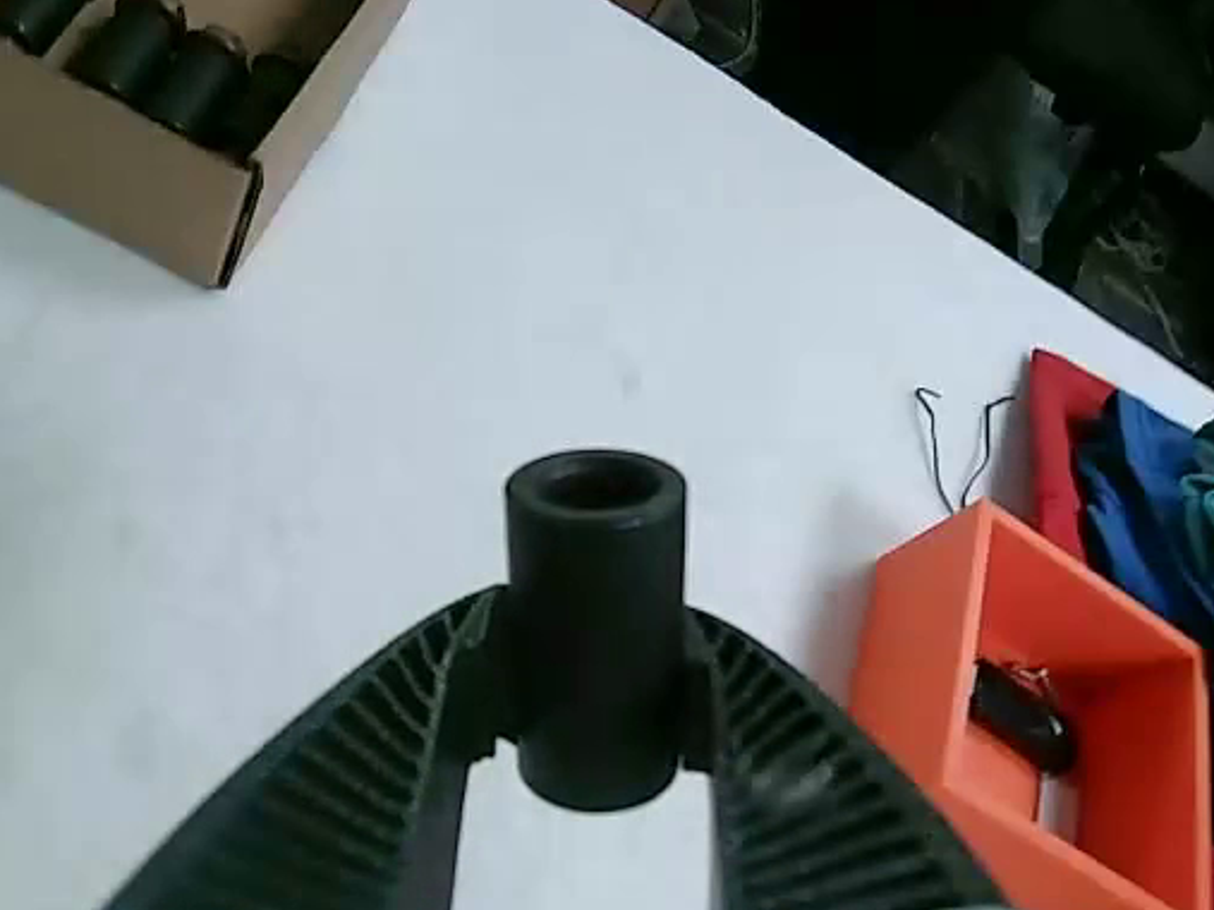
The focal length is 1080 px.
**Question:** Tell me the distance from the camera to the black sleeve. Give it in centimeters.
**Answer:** 12 centimeters

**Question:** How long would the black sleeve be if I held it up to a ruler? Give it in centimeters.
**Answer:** 4 centimeters

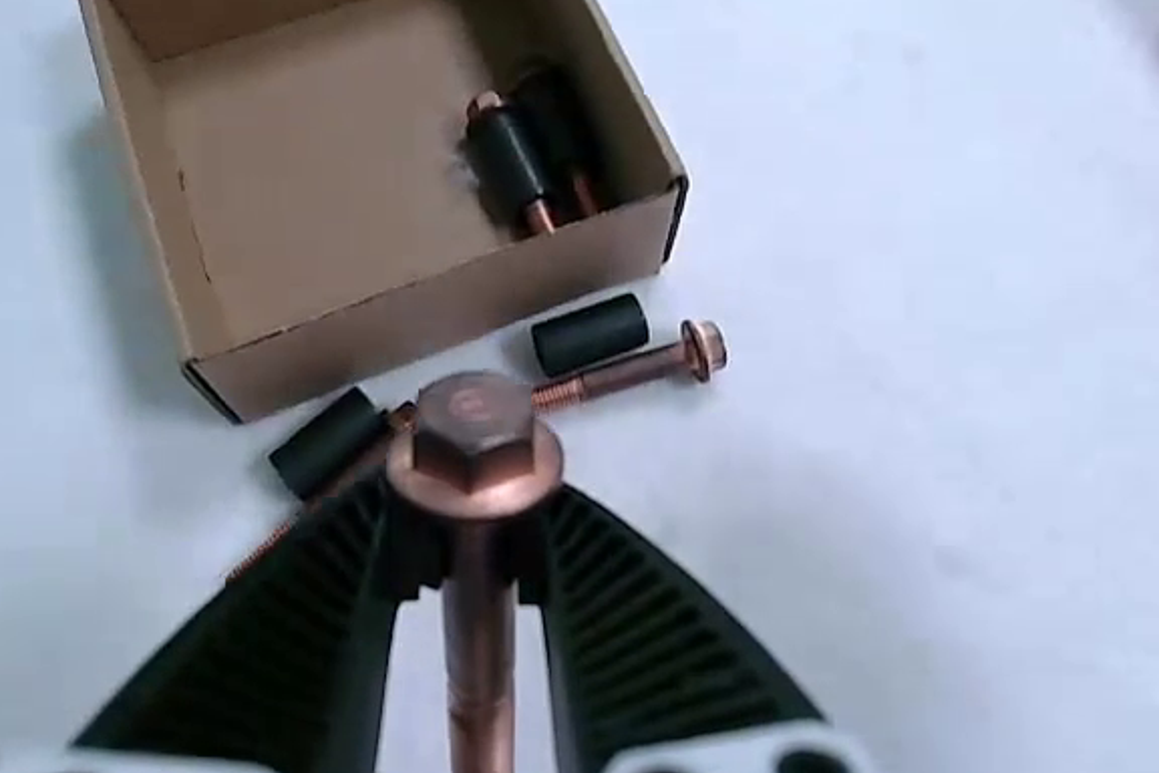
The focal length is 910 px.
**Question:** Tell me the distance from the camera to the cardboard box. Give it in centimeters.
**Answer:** 32 centimeters

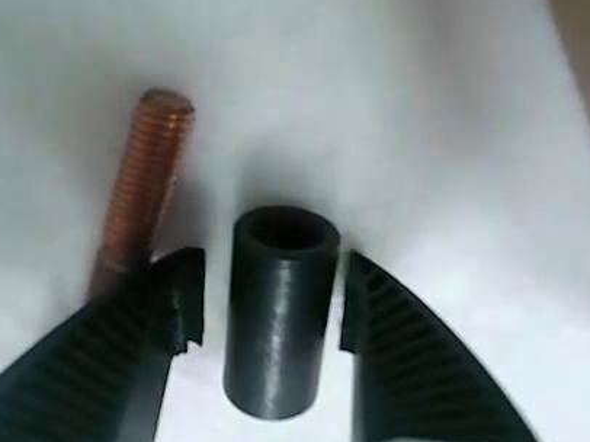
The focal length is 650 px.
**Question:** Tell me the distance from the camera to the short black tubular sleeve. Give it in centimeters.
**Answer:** 12 centimeters

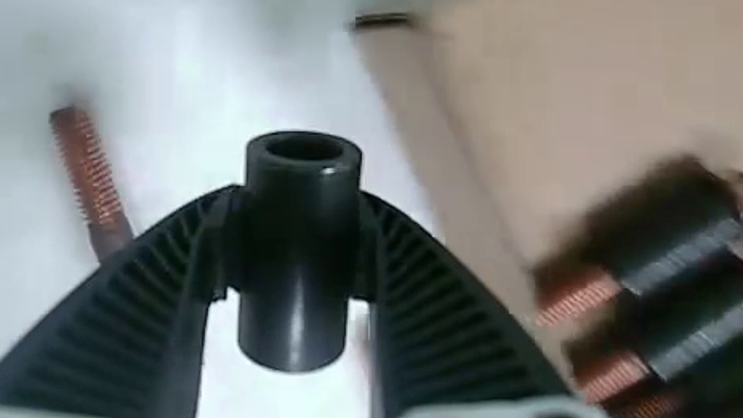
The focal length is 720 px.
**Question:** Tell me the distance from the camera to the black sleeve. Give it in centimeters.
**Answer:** 12 centimeters

